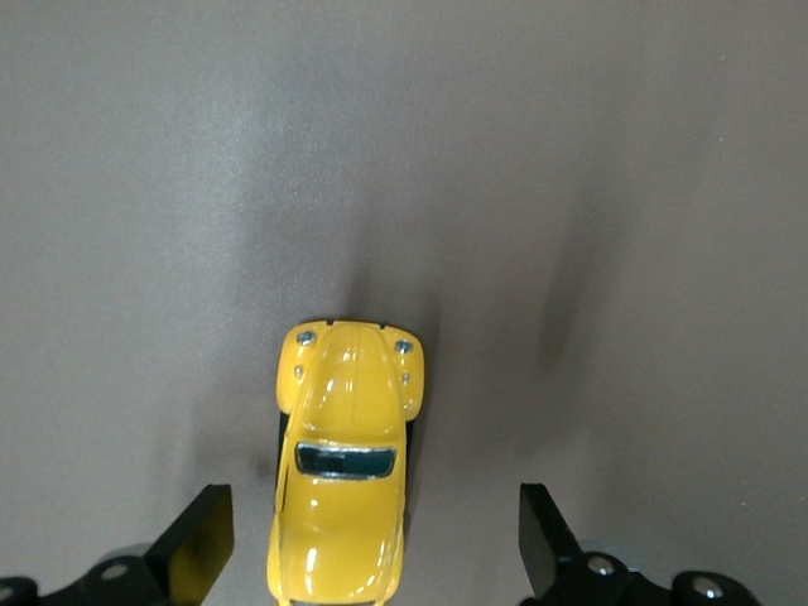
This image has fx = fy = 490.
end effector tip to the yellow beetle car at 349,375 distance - 0.044 meters.
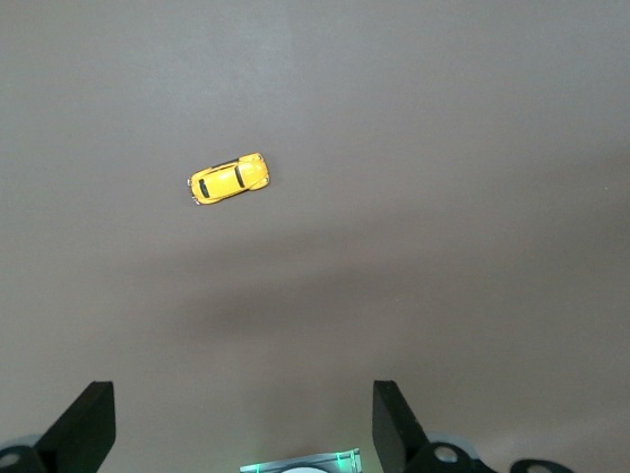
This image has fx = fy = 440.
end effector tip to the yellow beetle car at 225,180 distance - 0.437 meters.
